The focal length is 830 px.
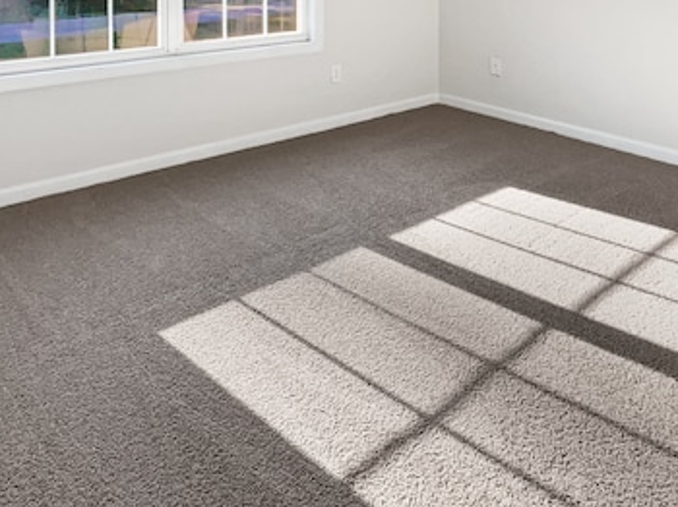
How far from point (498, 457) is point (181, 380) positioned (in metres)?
0.98

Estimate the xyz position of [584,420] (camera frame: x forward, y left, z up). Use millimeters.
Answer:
(2330, -692, -473)

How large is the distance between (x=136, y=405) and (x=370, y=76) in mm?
3997

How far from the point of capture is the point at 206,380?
2548 mm

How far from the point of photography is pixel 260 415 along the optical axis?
2362 millimetres

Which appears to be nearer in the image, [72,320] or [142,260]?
[72,320]

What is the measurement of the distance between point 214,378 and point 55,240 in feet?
4.85

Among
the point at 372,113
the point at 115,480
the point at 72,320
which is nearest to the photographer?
the point at 115,480

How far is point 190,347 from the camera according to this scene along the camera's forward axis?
9.03ft

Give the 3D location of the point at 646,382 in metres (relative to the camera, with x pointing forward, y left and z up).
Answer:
(2.54, -0.95, -0.40)

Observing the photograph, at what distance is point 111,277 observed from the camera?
3299mm

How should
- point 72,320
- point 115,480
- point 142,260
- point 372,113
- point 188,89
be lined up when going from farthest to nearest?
point 372,113, point 188,89, point 142,260, point 72,320, point 115,480

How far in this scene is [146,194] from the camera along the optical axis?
432 cm

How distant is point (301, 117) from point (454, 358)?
3169 mm

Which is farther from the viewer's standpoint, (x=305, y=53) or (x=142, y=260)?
(x=305, y=53)

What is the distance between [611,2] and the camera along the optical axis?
16.6ft

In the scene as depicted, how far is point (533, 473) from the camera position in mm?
2102

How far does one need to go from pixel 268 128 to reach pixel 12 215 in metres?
1.84

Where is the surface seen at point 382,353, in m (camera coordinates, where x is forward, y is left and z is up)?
(2.72, -0.14, -0.33)

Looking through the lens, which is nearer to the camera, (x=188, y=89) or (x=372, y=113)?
(x=188, y=89)

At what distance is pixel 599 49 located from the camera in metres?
5.21

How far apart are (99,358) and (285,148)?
279cm

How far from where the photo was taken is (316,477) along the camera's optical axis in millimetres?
2087
